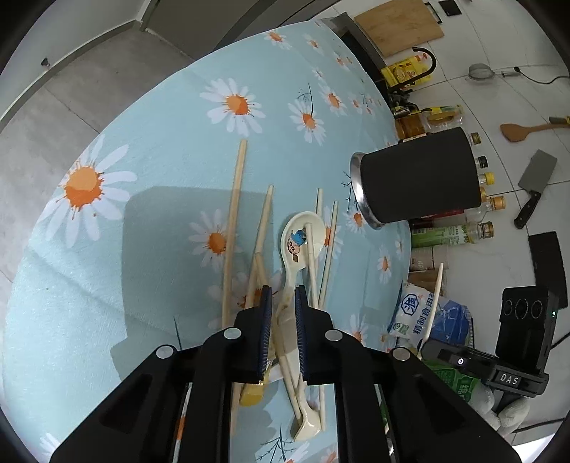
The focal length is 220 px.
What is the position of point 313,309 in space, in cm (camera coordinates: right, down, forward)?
(1.3, 3.4, 10.1)

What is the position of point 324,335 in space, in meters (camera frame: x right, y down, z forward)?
(0.015, 0.038, 0.081)

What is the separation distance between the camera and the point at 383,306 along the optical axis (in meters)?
0.299

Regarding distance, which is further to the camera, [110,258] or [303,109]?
[303,109]

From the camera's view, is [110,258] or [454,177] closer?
[110,258]

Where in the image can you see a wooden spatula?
(524, 129)

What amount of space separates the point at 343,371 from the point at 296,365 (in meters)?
0.099

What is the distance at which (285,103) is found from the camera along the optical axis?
20.0cm

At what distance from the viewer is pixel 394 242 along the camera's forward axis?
0.358 meters

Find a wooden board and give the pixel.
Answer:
[398,26]

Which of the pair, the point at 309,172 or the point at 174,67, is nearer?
the point at 309,172

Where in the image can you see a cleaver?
(534, 181)

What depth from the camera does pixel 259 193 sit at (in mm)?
162

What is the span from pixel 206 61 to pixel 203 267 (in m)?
0.172

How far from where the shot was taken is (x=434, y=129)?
49.9 centimetres

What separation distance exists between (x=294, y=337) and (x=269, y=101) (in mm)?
210

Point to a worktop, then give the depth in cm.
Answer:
[149,150], 10.6 cm

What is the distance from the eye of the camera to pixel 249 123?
0.164 metres

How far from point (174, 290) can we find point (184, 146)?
0.089 meters

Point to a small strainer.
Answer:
(478, 71)

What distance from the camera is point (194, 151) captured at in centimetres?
12.8

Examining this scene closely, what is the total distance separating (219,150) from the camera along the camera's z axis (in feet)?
0.464
